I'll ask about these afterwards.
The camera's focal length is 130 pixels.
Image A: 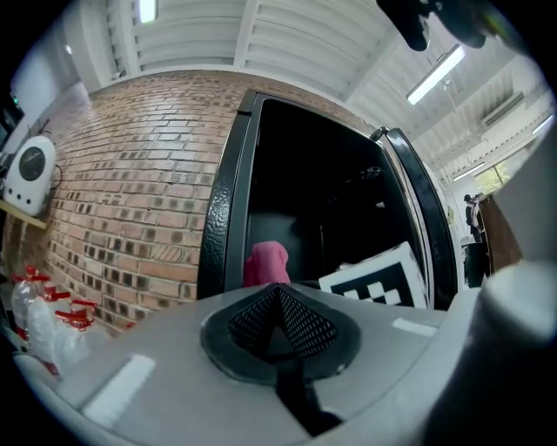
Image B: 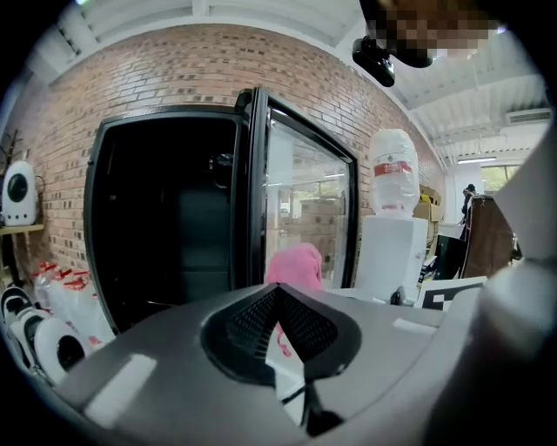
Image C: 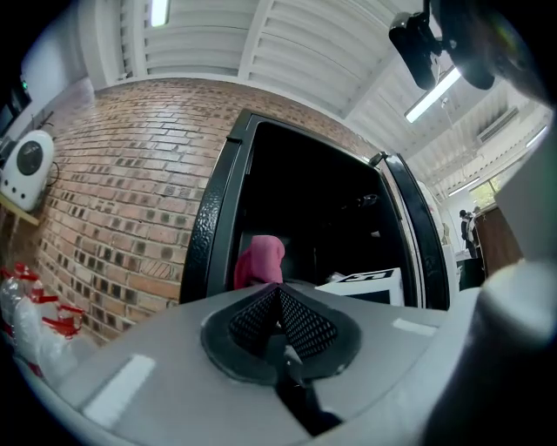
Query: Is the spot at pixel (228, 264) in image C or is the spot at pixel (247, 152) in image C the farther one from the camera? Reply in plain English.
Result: The spot at pixel (247, 152) in image C is further.
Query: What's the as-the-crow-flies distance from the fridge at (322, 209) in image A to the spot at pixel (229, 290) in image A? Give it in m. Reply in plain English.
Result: approx 0.438 meters
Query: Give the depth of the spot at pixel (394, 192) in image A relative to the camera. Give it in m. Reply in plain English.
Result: The depth is 0.241 meters.
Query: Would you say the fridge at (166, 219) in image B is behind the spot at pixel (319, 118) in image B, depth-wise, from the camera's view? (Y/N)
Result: N.
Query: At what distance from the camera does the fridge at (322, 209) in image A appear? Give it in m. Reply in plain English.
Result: Approximately 0.466 meters.
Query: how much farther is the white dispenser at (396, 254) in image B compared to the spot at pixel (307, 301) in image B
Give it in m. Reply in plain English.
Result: The white dispenser at (396, 254) in image B is 0.393 meters farther back.
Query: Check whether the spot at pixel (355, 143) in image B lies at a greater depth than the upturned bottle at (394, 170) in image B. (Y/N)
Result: Y.
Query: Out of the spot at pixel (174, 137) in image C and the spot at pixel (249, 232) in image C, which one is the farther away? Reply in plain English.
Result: The spot at pixel (174, 137) in image C, it's more distant.
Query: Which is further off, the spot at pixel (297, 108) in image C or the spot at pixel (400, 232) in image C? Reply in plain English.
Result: The spot at pixel (297, 108) in image C is deeper.
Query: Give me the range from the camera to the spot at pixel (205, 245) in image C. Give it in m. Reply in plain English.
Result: Its depth is about 0.097 meters.
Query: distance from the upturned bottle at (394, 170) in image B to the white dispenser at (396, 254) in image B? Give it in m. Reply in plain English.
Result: Just about 0.393 meters.
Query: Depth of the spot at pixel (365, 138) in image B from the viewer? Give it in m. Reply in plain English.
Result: It's about 0.826 meters away.
